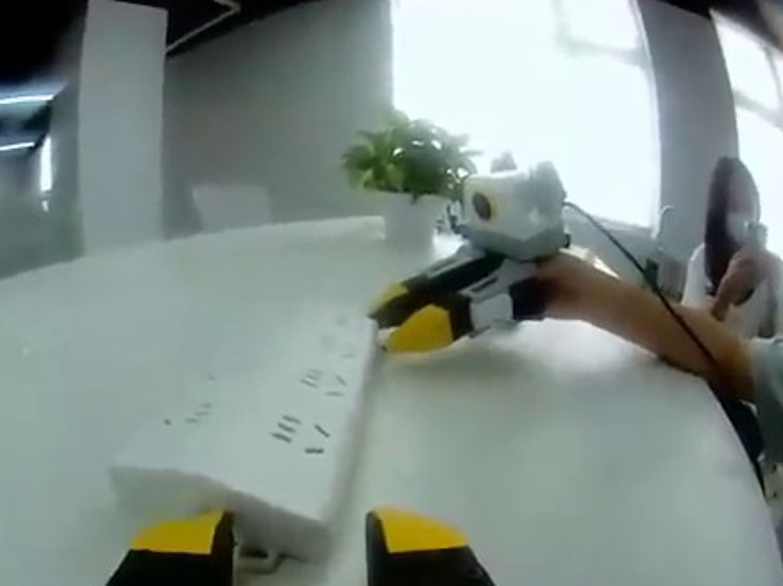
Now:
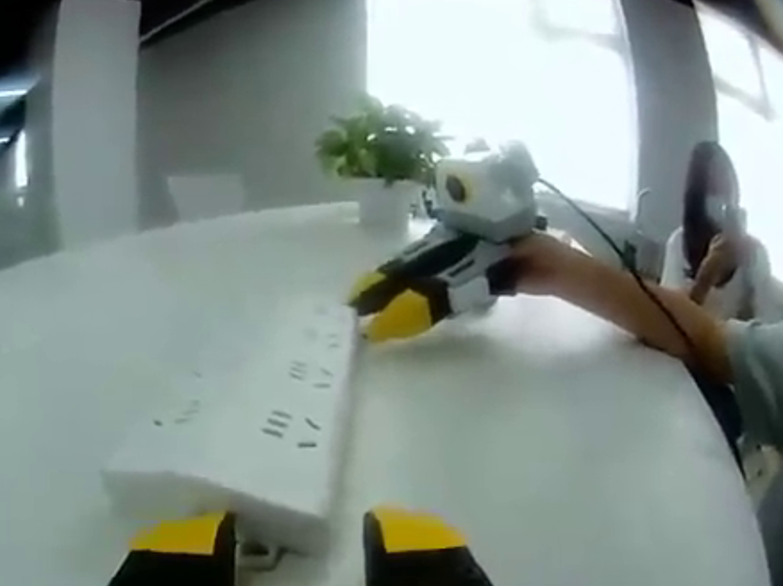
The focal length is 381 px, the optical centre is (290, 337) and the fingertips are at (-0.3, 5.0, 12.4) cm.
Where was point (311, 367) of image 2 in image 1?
[326, 375]
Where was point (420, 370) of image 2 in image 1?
[439, 384]
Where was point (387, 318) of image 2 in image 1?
[405, 331]
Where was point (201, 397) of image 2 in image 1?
[212, 400]
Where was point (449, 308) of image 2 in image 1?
[470, 323]
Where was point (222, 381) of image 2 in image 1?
[235, 385]
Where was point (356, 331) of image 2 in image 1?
[374, 343]
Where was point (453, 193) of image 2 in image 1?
[479, 211]
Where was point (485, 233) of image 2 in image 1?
[511, 251]
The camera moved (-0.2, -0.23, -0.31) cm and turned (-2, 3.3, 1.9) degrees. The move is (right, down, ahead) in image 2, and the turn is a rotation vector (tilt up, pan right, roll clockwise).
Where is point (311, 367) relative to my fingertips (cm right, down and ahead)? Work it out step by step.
Match in image 1: (326, 375)
Lens distortion: small
With the camera's turn undone = (326, 375) rotated by (2, -3.3, -1.9) degrees = (305, 361)
Parallax in x = 305 - 311 = -6 px, too small to triangulate
Estimated depth: about 19.7 cm
Right of the camera = (x - centre x) * depth / focal length = (311 - 290) * 19.7 / 381 = 1.1 cm
Down from the camera = (y - centre y) * depth / focal length = (367 - 337) * 19.7 / 381 = 1.6 cm
From the fingertips = (right, down, depth) - fingertips = (1.1, 1.6, 19.7) - (-0.3, 5.0, 12.4) = (1.4, -3.4, 7.3) cm
Between the fingers? no
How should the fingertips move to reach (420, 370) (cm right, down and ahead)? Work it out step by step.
Match in image 1: (439, 384)
Lens distortion: small
With the camera's turn undone = (439, 384) rotated by (2, -3.3, -1.9) degrees = (415, 365)
Parallax in x = 415 - 420 = -5 px, too small to triangulate
Estimated depth: about 23.5 cm
Right of the camera: about 8.4 cm
Down from the camera: about 2.1 cm
From the fingertips = (right, down, depth) - fingertips = (8.4, 2.1, 23.5) - (-0.3, 5.0, 12.4) = (8.7, -2.9, 11.1) cm
Between the fingers? no
